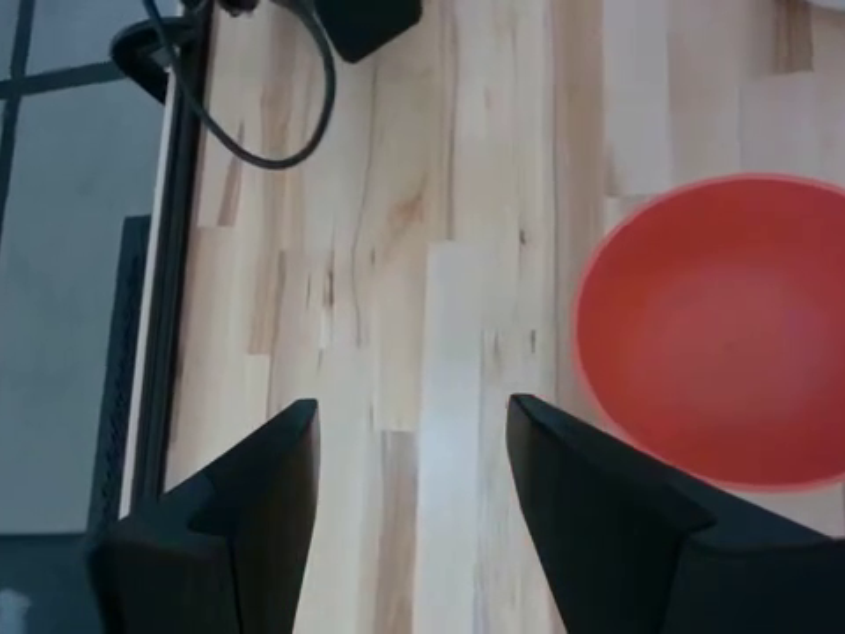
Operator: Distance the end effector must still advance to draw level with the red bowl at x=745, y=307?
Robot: roughly 0.211 m
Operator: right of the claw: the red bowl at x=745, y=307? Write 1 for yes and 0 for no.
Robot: 1
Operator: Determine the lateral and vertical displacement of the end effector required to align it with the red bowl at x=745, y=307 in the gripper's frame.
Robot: right by 0.211 m and down by 0.047 m
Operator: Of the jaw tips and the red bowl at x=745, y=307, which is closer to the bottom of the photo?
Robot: the jaw tips
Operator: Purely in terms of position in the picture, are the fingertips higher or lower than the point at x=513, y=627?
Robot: higher
